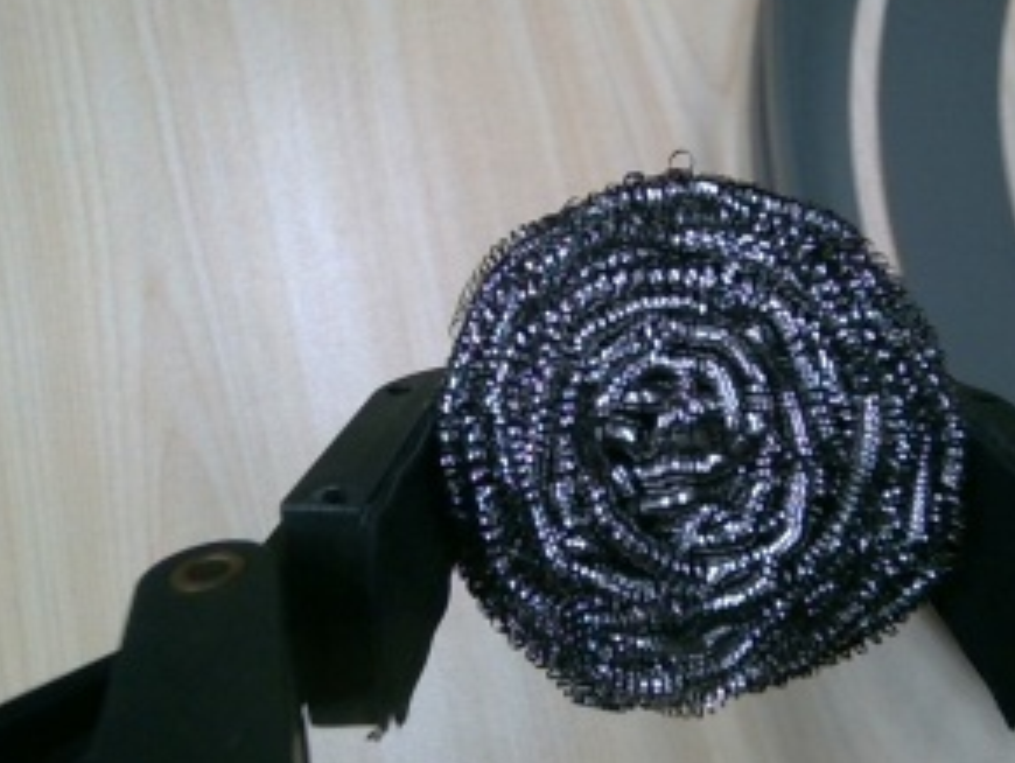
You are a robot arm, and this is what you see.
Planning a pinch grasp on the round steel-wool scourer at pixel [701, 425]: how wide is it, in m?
Approximately 0.045 m.
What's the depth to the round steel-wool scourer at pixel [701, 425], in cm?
Approximately 6.4 cm.
